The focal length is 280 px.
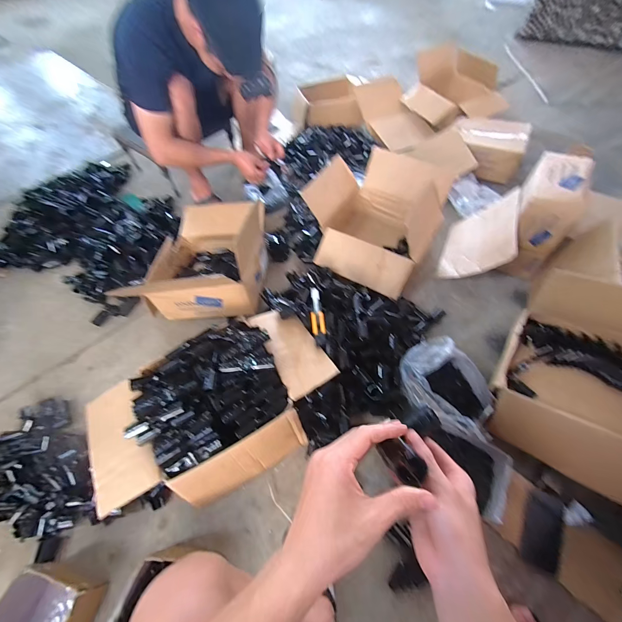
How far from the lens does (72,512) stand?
0.666 metres

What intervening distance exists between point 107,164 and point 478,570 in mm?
2104

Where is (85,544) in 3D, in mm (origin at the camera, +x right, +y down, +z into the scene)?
(-517, 535, 638)

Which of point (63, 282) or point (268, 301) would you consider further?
point (63, 282)

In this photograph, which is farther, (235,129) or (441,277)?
(235,129)

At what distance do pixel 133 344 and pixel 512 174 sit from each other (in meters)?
1.800

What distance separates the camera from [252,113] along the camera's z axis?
1212 millimetres

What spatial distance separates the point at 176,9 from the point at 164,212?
681mm

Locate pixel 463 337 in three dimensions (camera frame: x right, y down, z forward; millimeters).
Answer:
(486, 85, 886)

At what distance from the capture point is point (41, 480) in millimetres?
667

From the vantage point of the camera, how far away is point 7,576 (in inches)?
23.92

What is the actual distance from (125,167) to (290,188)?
3.156 ft

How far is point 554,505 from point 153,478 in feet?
2.905

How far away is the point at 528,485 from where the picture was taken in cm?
64.2

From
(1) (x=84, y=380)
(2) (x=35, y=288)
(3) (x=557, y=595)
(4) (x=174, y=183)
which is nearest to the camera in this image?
(3) (x=557, y=595)

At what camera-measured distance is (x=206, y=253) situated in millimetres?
1112

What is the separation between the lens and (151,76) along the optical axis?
0.911m

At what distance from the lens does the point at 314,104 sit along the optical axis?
1.614m

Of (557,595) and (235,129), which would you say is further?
(235,129)

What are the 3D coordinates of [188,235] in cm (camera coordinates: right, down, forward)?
(-46.2, -28.5, 105.4)

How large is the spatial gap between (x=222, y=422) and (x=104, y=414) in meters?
0.273

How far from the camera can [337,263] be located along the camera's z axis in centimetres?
95.7

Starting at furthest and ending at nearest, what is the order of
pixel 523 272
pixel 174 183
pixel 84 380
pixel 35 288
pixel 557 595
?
pixel 174 183, pixel 35 288, pixel 523 272, pixel 84 380, pixel 557 595
